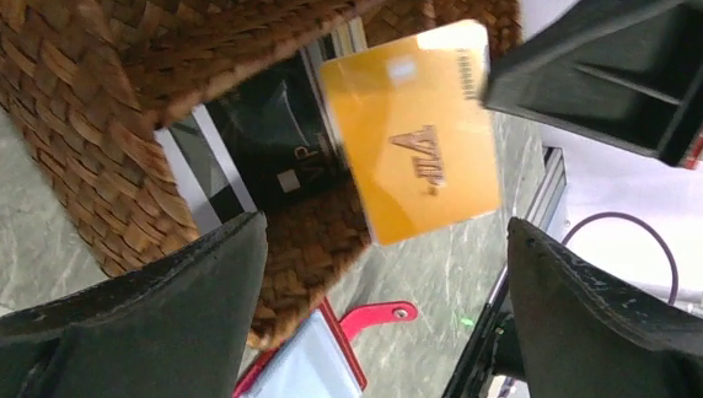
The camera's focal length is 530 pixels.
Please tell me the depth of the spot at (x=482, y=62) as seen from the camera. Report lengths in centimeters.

17.6 cm.

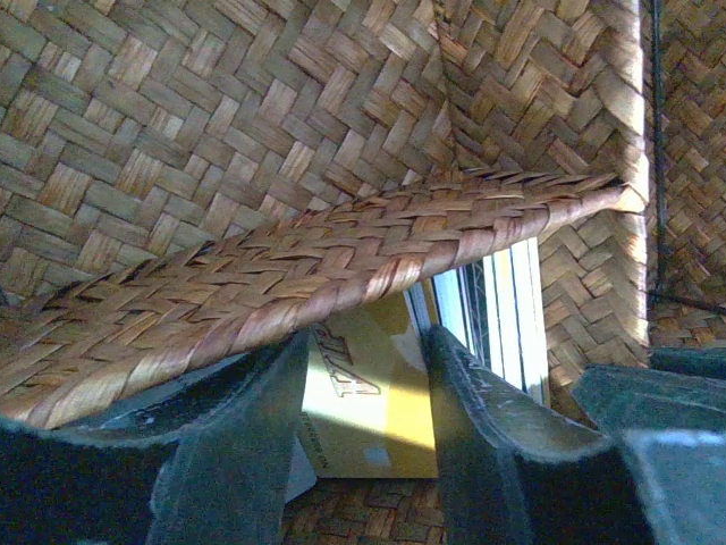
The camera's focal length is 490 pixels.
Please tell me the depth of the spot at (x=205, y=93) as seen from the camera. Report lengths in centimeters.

14.0 cm.

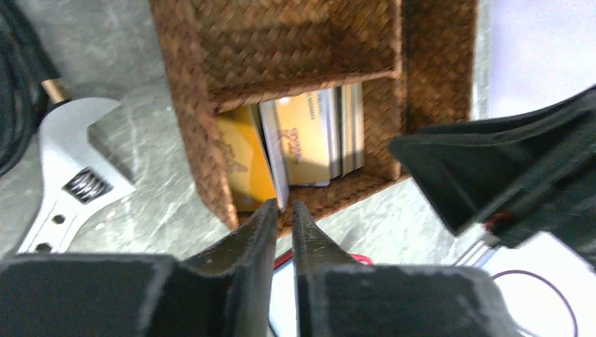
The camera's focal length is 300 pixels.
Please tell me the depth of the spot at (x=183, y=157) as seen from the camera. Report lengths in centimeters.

23.6 cm.

